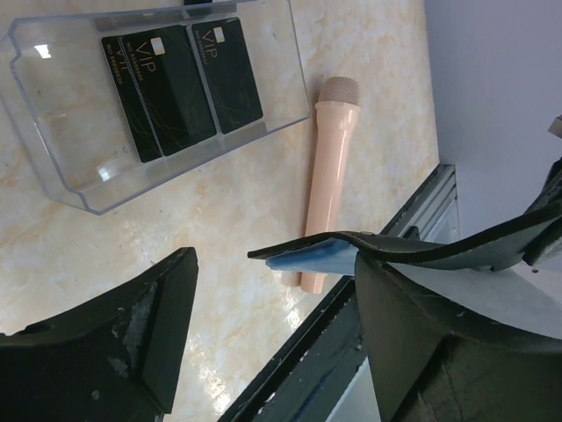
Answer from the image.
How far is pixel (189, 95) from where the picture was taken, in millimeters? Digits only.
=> 291
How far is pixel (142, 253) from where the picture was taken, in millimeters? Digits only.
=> 284
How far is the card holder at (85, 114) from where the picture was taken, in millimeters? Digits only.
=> 243
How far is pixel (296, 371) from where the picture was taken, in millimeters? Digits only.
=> 445
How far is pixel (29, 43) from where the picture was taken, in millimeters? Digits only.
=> 216
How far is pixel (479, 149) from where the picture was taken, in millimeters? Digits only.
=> 741
